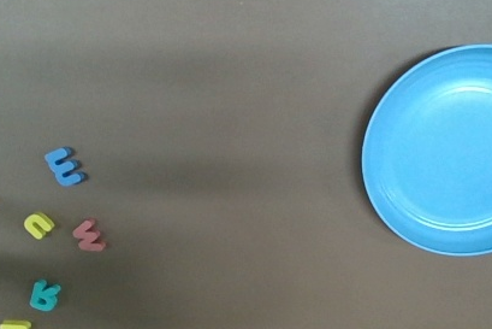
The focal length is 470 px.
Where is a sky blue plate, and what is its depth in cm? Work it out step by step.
Position in the image: (475, 139)
Edges: (473, 45), (473, 254)
Size in the image = 254 - 45 = 209 px
True size ~ 19.7 cm
Distance from the camera = focal length * true size / size in the image = 470 * 19.7 / 209 = 44.3 cm
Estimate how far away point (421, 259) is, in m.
0.479
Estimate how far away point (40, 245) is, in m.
0.493
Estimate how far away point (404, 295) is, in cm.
49.4
